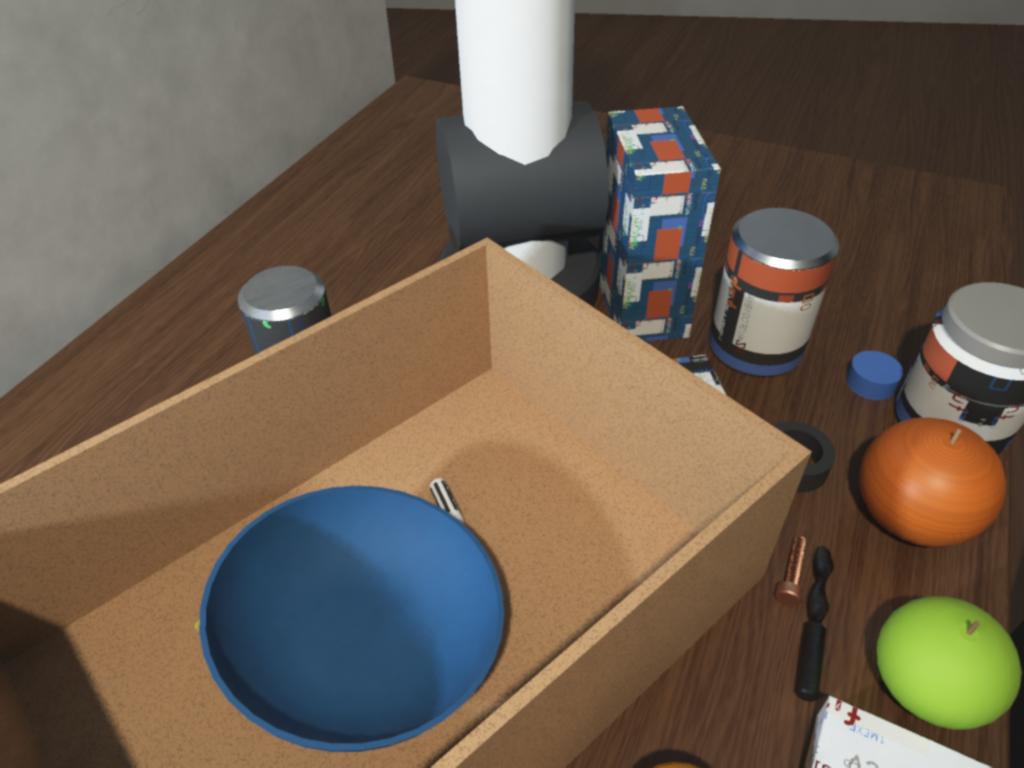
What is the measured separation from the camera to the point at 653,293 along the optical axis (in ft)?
2.00

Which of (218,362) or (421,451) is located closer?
(421,451)

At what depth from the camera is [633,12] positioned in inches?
129.42

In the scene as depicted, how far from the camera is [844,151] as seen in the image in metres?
2.46

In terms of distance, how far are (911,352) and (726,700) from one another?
0.34 meters

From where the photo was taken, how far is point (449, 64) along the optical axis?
9.740 ft

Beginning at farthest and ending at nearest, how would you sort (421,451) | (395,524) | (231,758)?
(421,451) → (395,524) → (231,758)

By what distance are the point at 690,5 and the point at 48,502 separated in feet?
11.16

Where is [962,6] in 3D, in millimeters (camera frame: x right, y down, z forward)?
(1787, -1498, 3123)

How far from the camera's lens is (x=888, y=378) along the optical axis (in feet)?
1.92

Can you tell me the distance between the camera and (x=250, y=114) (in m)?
0.81

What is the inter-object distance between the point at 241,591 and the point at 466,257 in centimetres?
25.3

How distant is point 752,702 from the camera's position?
0.43 metres

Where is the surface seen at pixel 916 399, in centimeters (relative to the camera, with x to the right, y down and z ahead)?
(28.2, 1.1, 54.8)

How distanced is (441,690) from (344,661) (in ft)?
0.18

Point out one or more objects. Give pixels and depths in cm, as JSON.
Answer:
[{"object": "cap", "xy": [874, 375], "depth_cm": 58.8}, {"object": "bolt", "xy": [791, 583], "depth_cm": 46.8}]

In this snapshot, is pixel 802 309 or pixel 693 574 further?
pixel 802 309

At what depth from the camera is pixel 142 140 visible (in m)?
0.69
